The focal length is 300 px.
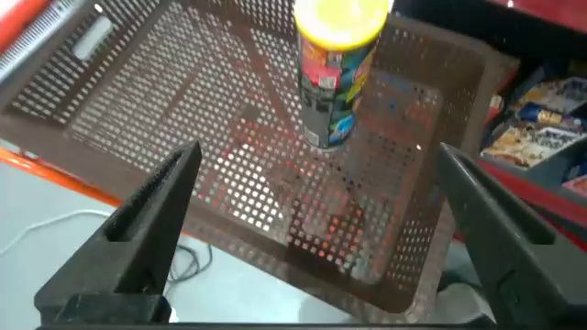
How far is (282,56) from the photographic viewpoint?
0.498m

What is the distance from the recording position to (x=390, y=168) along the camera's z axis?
43.7 centimetres

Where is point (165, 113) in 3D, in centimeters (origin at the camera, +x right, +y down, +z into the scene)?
(-20.6, -8.8, 48.3)

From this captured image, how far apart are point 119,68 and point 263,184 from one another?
312 millimetres

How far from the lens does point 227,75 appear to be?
1.629 ft

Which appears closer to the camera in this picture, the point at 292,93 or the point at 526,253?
the point at 526,253

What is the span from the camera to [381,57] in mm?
440

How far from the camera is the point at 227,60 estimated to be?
50.2 centimetres

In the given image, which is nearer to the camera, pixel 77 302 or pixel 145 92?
pixel 77 302

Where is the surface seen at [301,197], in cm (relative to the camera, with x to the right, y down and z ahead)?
(1.2, 4.3, 43.9)

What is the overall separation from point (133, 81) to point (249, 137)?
0.218 m

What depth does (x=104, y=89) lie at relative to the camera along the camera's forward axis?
478mm

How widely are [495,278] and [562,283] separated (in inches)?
0.85

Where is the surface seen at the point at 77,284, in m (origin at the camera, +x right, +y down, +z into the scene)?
(-0.049, 0.027, 0.068)

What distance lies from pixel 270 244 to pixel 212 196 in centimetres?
10.9

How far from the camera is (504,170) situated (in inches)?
27.48

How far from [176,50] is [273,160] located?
0.257m

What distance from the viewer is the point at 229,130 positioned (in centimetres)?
47.4

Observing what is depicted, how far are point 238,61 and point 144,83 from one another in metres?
0.158

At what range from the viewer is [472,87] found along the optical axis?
14.37 inches
